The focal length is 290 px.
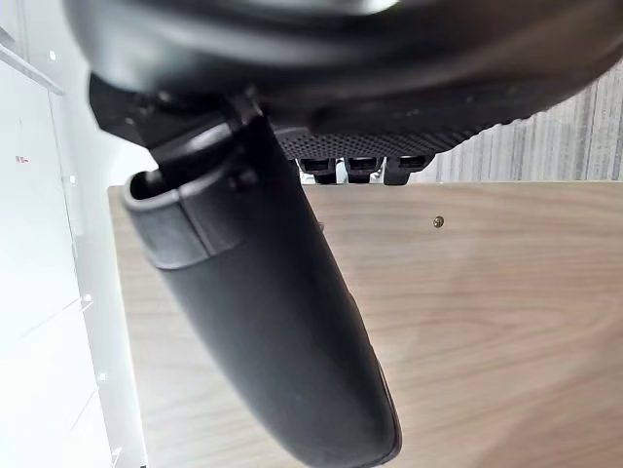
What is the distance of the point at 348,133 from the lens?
68 millimetres

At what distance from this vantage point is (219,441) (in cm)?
20.7

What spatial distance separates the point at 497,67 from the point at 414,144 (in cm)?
2.5

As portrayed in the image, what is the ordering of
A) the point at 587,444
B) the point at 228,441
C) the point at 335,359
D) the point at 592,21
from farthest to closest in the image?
the point at 587,444, the point at 228,441, the point at 335,359, the point at 592,21

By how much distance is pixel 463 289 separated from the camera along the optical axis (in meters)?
0.228

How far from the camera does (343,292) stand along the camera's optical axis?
0.241 feet

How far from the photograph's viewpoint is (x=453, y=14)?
41mm

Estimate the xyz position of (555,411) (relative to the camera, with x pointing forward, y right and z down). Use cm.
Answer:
(26.4, 21.4, 16.1)

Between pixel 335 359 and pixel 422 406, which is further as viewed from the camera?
pixel 422 406

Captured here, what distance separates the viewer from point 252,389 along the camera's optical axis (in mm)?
70

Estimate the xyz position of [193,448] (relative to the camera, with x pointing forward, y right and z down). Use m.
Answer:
(0.203, -0.089, 0.149)

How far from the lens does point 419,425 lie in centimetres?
24.7

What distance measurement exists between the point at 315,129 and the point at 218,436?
0.230m

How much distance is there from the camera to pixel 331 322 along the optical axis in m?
0.066

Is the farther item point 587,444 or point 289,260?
point 587,444

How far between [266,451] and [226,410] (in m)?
0.047

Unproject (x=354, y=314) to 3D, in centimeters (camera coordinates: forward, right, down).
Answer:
(7.5, 0.9, 2.0)

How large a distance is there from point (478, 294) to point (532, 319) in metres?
0.057

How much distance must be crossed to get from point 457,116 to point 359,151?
25 mm

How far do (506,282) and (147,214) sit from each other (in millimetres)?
259

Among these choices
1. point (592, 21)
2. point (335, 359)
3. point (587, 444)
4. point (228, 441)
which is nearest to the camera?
point (592, 21)

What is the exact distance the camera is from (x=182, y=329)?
0.193 meters

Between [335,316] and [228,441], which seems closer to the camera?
[335,316]
